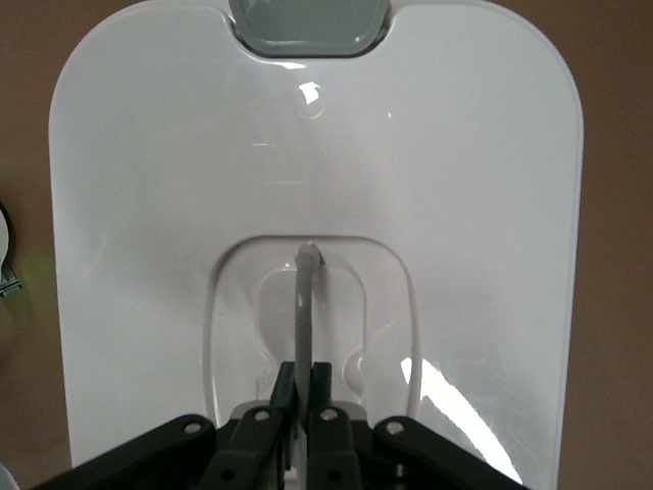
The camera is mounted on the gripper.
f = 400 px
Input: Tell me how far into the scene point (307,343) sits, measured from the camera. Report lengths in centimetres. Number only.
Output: 16.7
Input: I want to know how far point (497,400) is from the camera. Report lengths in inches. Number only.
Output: 8.7
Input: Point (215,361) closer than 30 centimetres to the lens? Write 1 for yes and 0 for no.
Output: 1
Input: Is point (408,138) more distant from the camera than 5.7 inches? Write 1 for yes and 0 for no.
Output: 1
